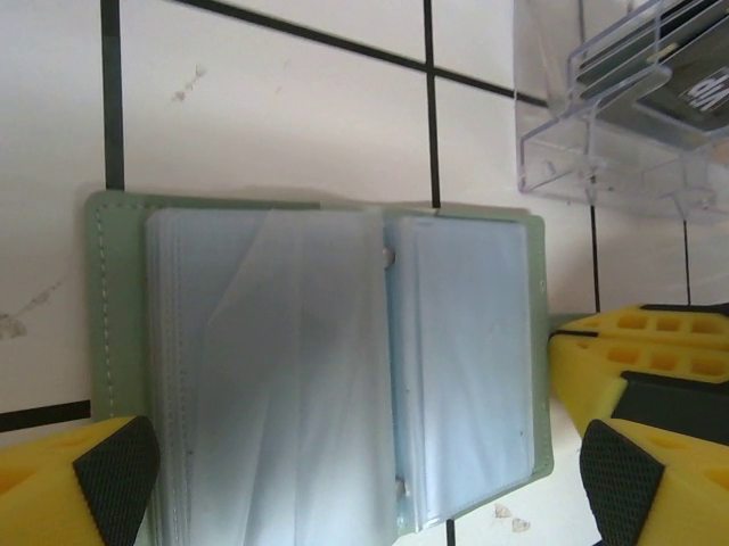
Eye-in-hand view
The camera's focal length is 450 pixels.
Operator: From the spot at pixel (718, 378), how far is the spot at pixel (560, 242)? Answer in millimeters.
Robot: roughly 78mm
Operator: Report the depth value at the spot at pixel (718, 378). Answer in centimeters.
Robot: I'd estimate 13.8cm.
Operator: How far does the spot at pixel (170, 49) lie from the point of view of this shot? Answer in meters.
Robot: It's 0.111m away.
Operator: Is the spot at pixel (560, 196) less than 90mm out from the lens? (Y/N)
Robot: N
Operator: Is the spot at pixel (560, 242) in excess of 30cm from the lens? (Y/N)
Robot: N
